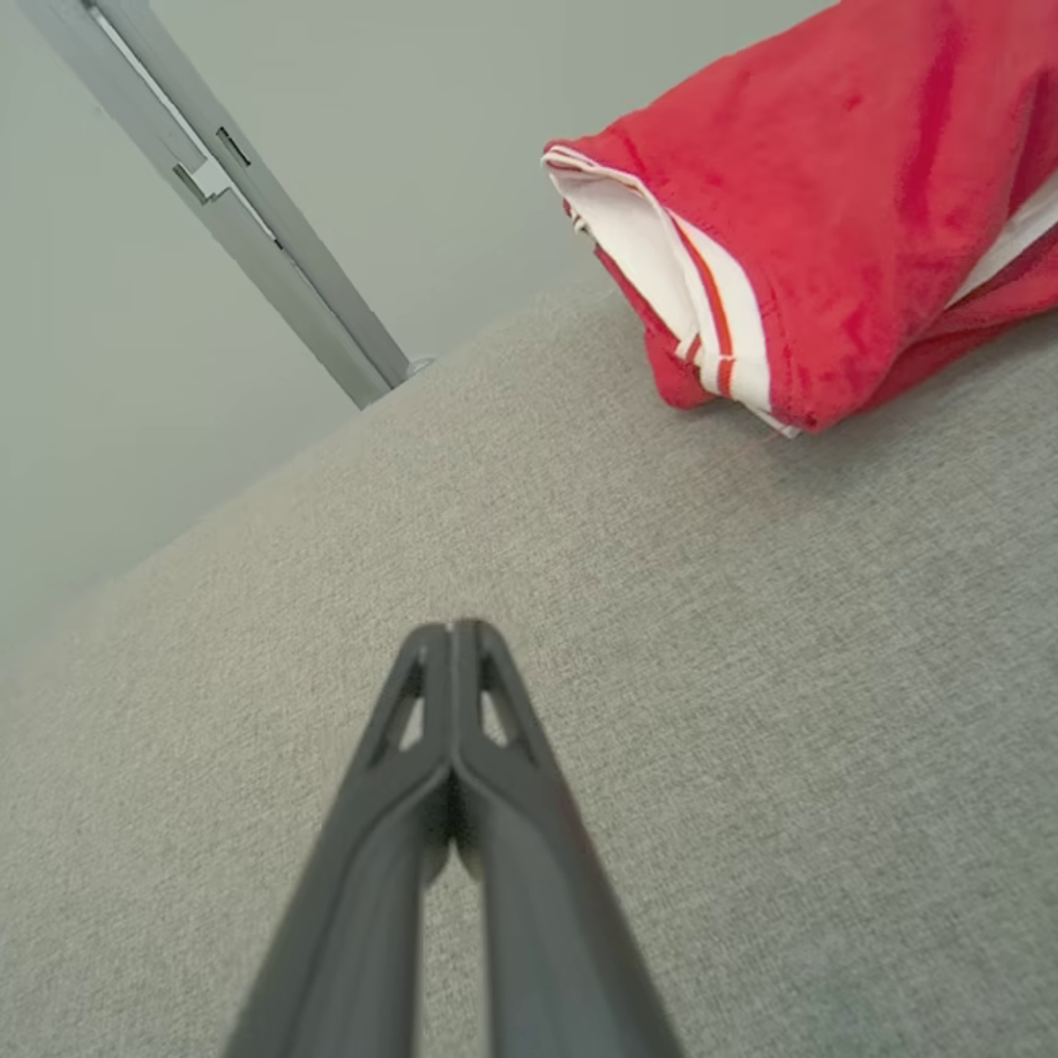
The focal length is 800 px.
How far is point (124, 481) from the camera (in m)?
0.796
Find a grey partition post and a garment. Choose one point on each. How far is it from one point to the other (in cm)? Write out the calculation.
Grey partition post: pixel (111, 43), depth ≈ 59.1 cm
Garment: pixel (795, 200), depth ≈ 22.7 cm
Difference in the image plane ≈ 45.0 cm
Depth difference = 59.1 - 22.7 = 36.4 cm
Straight-line distance = √(difference in the image plane² + depth difference²) = √(45.0² + 36.4²) = 57.9 cm
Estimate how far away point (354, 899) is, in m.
0.065
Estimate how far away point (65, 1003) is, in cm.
26.0
